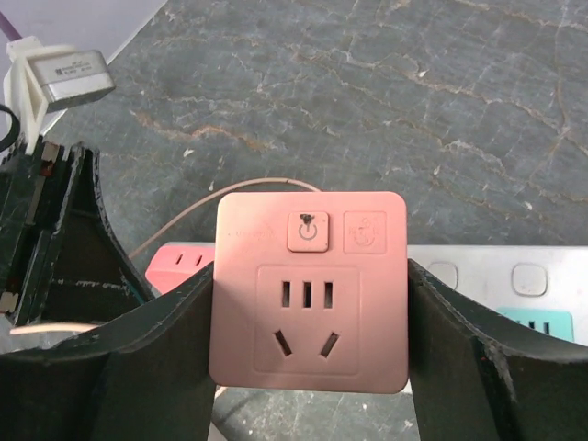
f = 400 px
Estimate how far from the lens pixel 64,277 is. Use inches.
8.9in

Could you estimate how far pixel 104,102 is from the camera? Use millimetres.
431mm

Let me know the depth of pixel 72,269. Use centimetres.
22.9cm

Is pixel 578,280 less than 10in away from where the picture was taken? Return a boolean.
true

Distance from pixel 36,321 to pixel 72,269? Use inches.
1.3in

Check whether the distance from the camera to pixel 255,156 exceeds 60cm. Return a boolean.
false

